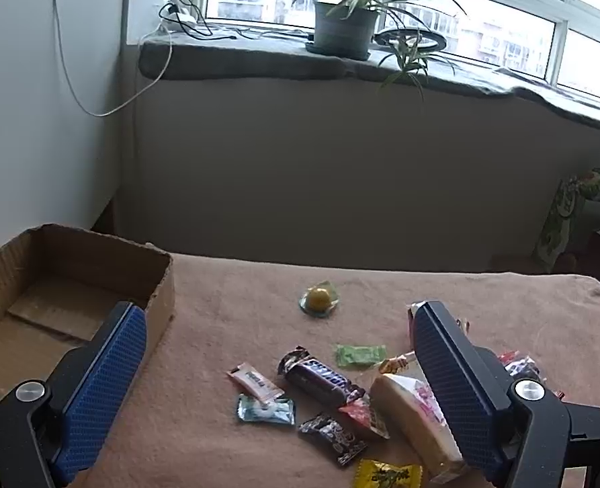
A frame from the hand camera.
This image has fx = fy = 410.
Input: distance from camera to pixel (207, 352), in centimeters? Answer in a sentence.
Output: Pixel (207, 352) is at a depth of 36cm.
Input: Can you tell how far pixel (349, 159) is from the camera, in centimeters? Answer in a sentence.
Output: Pixel (349, 159) sits 87cm from the camera.
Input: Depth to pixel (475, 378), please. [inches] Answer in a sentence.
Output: The distance from the camera to pixel (475, 378) is 3in.
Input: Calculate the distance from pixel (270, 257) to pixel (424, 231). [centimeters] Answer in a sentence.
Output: As the crow flies, pixel (270, 257) to pixel (424, 231) is 38cm.
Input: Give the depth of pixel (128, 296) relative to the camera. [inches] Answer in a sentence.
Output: The range from the camera to pixel (128, 296) is 15in.
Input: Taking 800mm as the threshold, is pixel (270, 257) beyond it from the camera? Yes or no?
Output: Yes.
